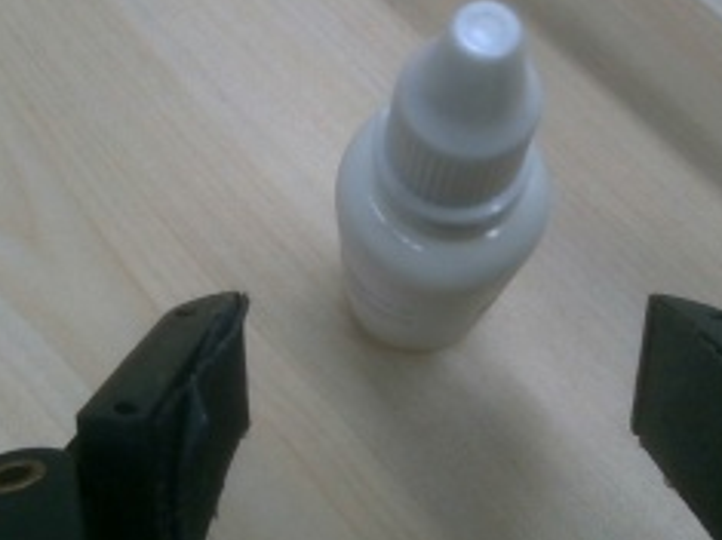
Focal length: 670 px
**Question:** how far away is the surface at (671, 200) from the surface at (520, 418)
No need to be exact. Don't use digits.
**Answer:** six centimetres

**Question:** Estimate the distance from the camera to the surface at (671, 200). No need to be exact. Don't use digits.
**Answer:** fifteen centimetres

**Question:** Which is further into the scene, the surface at (394, 167) or the surface at (299, 16)?
**Answer:** the surface at (299, 16)

**Question:** Can you measure the surface at (72, 142) to the surface at (32, 363)? No need to be exact. Don't use digits.
**Answer:** five centimetres

**Question:** What distance separates the surface at (394, 167) from the surface at (299, 16)? No need to be exact. Don't use digits.
**Answer:** ten centimetres

**Question:** What's the camera depth reading for the surface at (32, 363)? No need to be exact. Don't use digits.
**Answer:** fourteen centimetres

**Question:** Is it the case that the surface at (145, 418) is closer to the camera than the surface at (72, 142)? (yes/no)
**Answer:** yes

**Question:** What distance separates the surface at (520, 418) from the camera? No need to be exact. Don't use digits.
**Answer:** fourteen centimetres

